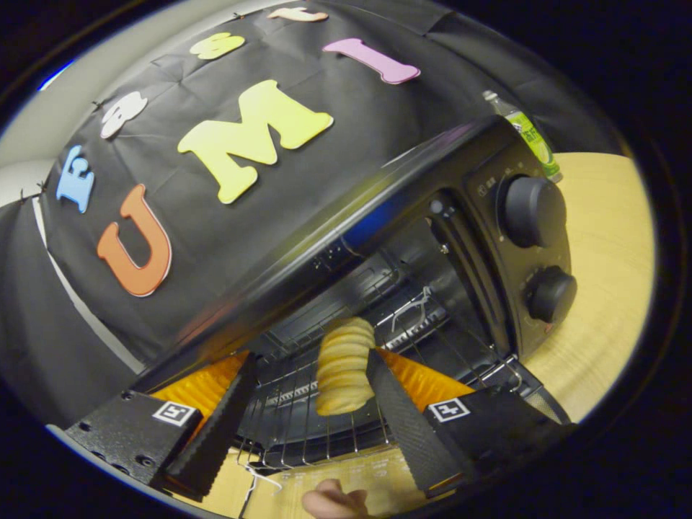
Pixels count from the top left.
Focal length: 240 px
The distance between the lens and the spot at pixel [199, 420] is 0.05 metres.
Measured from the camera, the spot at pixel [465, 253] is 0.09 metres away.
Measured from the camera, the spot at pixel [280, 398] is 0.21 metres away.
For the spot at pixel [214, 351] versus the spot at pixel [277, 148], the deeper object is the spot at pixel [277, 148].
